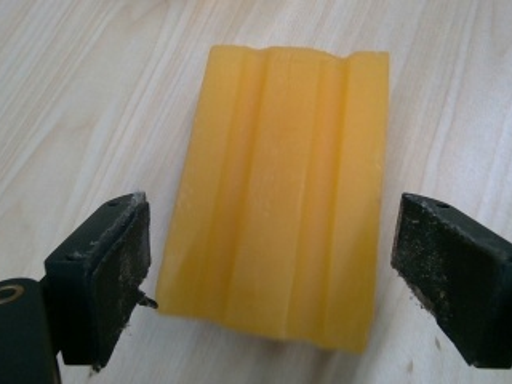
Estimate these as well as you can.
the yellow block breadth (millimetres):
69
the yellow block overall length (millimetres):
105
